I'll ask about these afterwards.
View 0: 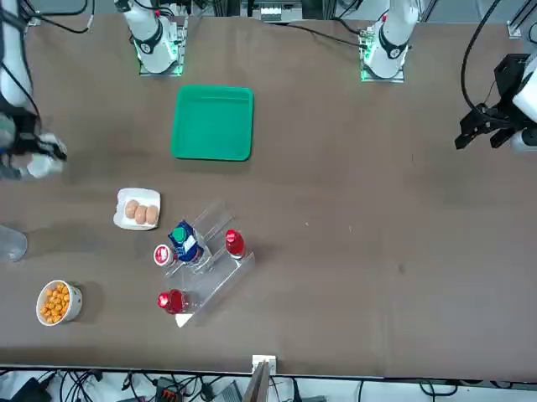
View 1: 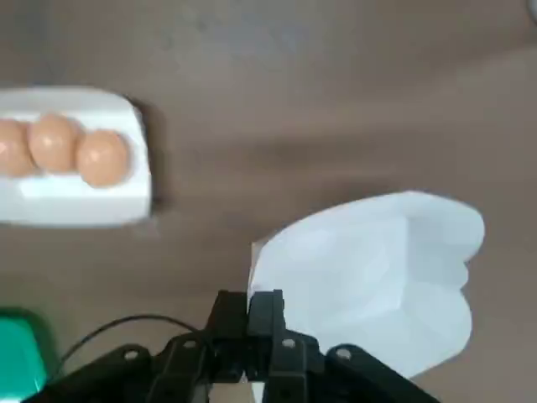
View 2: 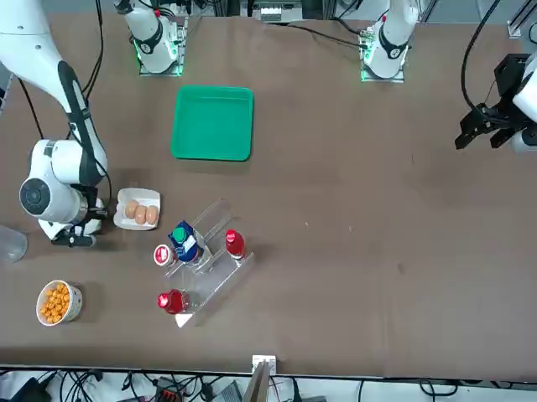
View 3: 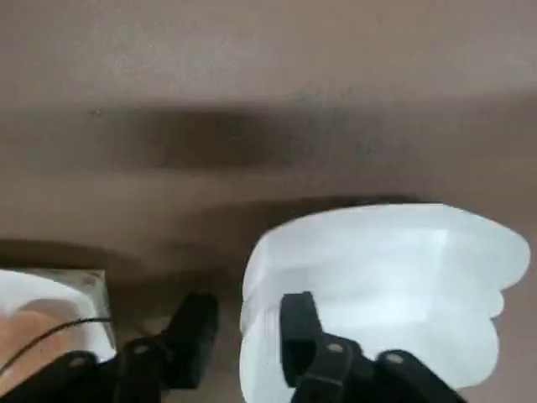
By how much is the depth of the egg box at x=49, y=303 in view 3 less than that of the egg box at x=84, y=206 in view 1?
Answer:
17.1 centimeters
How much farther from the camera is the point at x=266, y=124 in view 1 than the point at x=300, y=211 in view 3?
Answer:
13.5 centimeters
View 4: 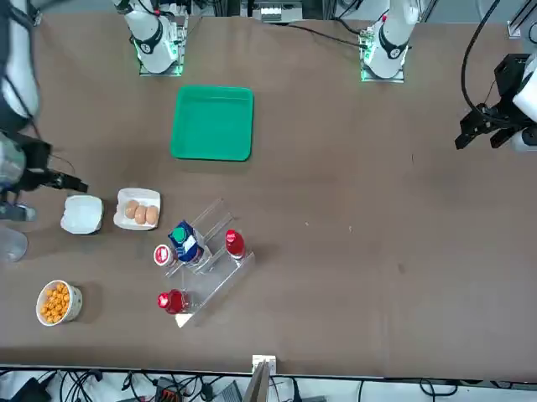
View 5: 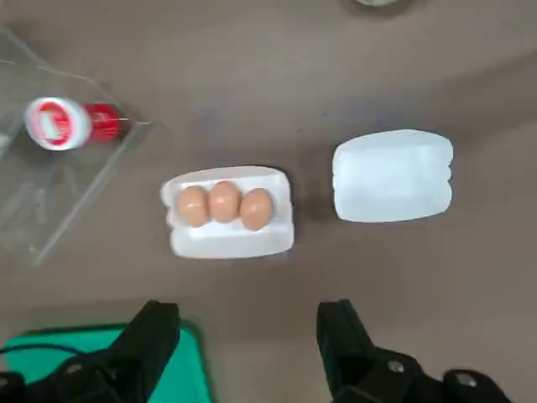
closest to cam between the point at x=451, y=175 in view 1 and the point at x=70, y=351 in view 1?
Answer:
the point at x=451, y=175 in view 1
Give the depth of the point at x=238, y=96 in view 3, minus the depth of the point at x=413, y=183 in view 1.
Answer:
-17.5 centimeters
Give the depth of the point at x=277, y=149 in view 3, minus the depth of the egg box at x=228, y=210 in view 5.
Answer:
-26.5 centimeters
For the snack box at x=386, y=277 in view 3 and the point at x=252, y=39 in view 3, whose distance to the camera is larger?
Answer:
the snack box at x=386, y=277 in view 3
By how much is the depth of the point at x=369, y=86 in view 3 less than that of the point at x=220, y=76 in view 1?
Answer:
13.6 centimeters
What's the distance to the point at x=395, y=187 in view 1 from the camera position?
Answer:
33.6 centimeters
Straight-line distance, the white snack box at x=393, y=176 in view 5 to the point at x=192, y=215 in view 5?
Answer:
27.6 centimeters
